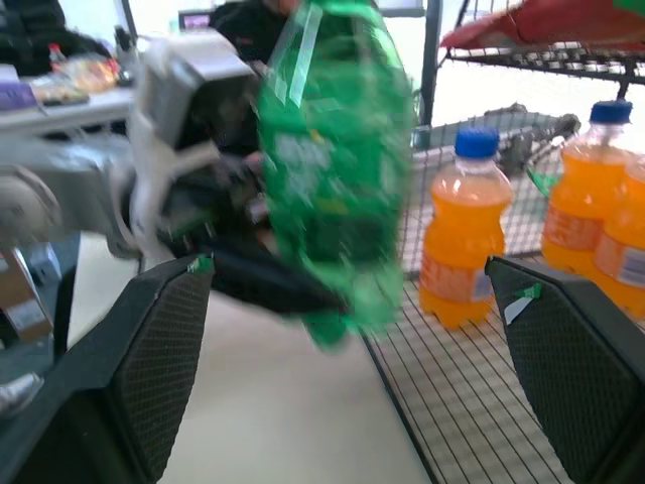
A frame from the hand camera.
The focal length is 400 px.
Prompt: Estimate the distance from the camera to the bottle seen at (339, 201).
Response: The camera sees the bottle seen at (339, 201) at a depth of 0.156 m.

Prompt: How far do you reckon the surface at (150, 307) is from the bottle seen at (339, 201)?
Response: The distance from the surface at (150, 307) to the bottle seen at (339, 201) is 0.099 m.

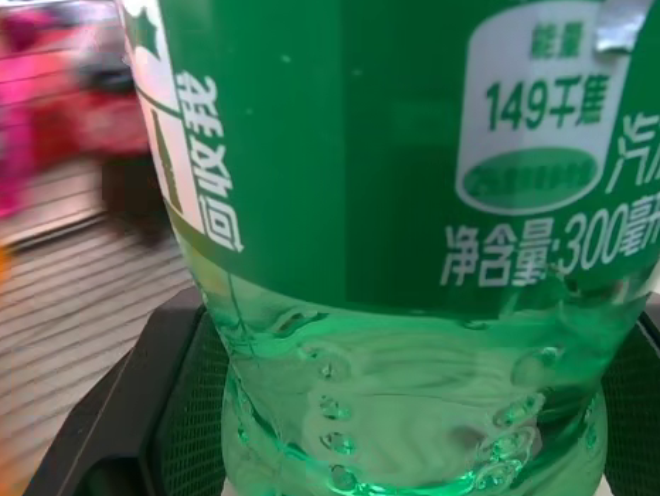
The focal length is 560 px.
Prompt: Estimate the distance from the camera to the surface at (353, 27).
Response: The camera sees the surface at (353, 27) at a depth of 0.046 m.

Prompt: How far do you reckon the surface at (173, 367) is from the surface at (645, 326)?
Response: The distance from the surface at (173, 367) to the surface at (645, 326) is 0.061 m.

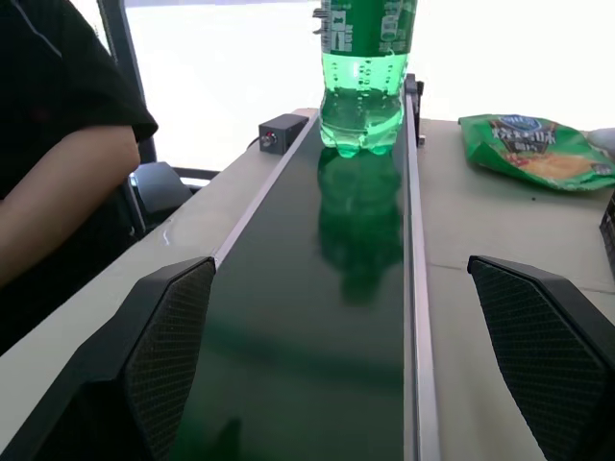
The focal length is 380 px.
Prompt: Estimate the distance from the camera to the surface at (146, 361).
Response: The camera sees the surface at (146, 361) at a depth of 0.062 m.

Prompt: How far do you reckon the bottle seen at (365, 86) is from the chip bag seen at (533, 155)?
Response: The distance from the bottle seen at (365, 86) to the chip bag seen at (533, 155) is 0.251 m.

